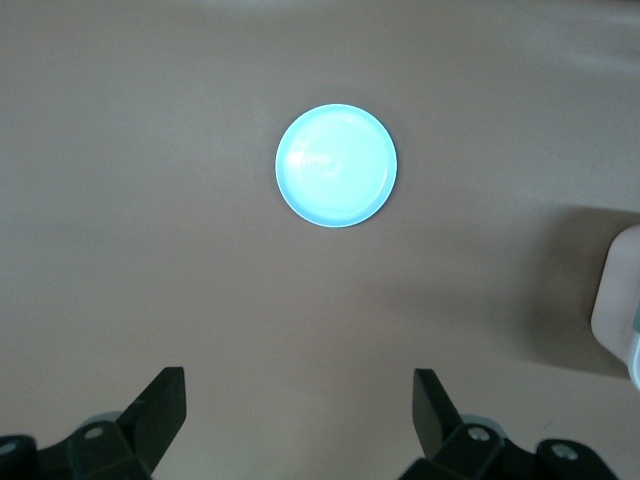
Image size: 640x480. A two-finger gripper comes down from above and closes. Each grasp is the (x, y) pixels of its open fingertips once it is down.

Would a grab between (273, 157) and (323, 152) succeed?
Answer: Yes

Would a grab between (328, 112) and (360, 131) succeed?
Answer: No

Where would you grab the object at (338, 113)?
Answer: [[350, 149], [379, 114]]

